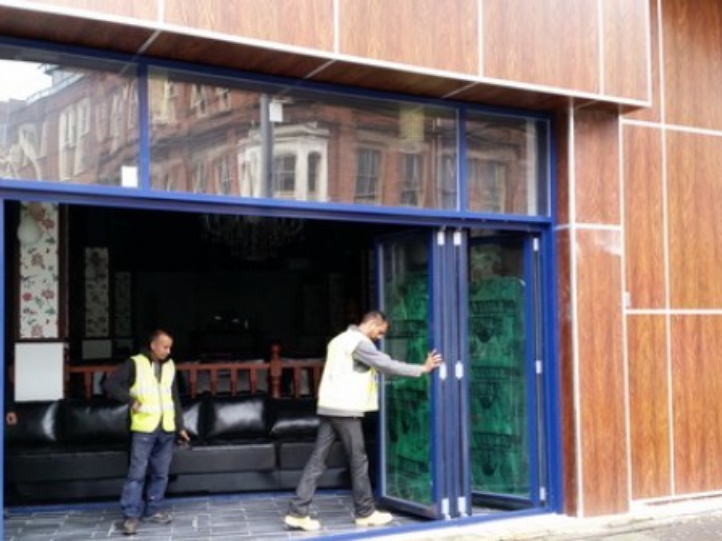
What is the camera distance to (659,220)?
7788 millimetres

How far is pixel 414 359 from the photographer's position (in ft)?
24.0

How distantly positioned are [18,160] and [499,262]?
3783 mm

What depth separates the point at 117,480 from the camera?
24.8 feet

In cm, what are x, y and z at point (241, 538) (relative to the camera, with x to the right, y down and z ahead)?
(-83, 187, 641)

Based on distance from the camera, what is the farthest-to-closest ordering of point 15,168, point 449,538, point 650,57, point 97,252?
point 97,252
point 650,57
point 449,538
point 15,168

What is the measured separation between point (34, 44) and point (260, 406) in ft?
13.2

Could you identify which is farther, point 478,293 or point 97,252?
point 97,252

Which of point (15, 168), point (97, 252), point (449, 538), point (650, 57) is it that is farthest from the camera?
point (97, 252)

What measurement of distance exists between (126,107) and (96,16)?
708 millimetres

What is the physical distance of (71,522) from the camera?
698 cm

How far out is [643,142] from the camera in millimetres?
7780

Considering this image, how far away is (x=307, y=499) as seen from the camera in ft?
21.8

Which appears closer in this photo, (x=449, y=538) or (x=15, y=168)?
(x=15, y=168)

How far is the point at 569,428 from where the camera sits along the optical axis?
7.04 m

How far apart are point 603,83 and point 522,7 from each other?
87 centimetres

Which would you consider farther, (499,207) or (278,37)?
(499,207)

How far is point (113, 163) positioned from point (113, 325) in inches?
392

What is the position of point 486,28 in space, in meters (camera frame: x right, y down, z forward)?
(0.86, -1.67, 6.38)

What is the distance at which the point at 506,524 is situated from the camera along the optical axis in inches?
269

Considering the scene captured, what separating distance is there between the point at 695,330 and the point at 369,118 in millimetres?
3473

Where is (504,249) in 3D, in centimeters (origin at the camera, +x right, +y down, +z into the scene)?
(114, -17, 735)

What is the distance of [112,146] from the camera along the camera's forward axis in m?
5.54
